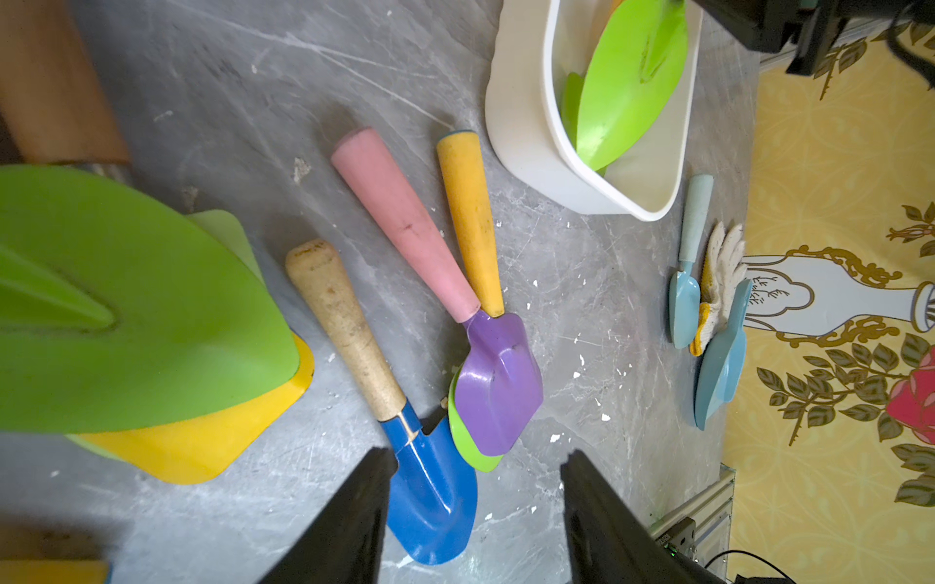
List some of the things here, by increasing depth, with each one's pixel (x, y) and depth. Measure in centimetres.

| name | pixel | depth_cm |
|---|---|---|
| purple trowel | [499, 388] | 19.5 |
| blue trowel | [433, 501] | 19.7 |
| green trowel | [637, 63] | 21.3 |
| blue trowel | [684, 292] | 40.5 |
| white glove | [723, 269] | 48.5 |

